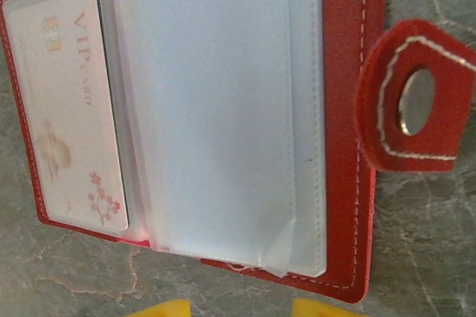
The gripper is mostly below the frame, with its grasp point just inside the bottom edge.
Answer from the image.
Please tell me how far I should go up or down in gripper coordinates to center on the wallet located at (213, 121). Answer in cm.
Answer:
4.5 up
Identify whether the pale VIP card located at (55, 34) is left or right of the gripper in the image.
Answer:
left
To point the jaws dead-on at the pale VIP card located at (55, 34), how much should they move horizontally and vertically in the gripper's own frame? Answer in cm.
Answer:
6.8 left, 6.8 up
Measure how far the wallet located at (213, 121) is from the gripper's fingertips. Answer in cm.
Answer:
5.6
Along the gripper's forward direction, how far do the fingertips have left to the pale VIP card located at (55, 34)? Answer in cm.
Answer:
6.8
